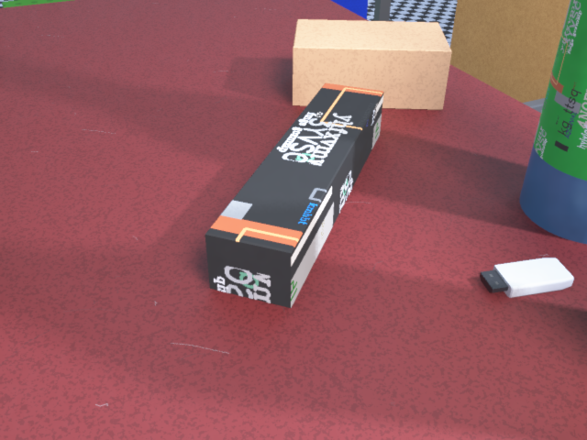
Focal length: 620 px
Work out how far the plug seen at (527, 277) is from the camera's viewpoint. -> 32.0cm
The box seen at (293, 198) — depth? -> 32.7cm
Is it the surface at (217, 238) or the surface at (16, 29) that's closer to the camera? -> The surface at (217, 238)
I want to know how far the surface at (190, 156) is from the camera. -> 43.9cm
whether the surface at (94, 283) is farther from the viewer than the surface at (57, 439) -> Yes
